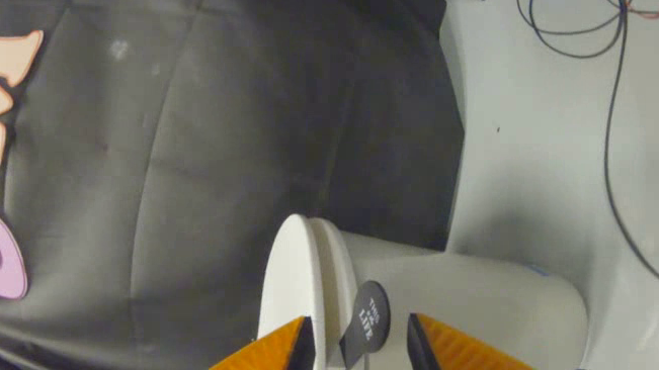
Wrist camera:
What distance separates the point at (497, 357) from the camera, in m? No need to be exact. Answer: 0.09m
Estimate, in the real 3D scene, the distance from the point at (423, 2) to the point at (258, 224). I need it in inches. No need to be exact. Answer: 27in
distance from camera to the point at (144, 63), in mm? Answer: 491mm
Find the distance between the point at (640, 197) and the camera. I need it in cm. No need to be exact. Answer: 21cm
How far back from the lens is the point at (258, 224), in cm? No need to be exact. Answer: 57cm
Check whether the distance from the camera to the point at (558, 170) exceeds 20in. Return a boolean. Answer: false
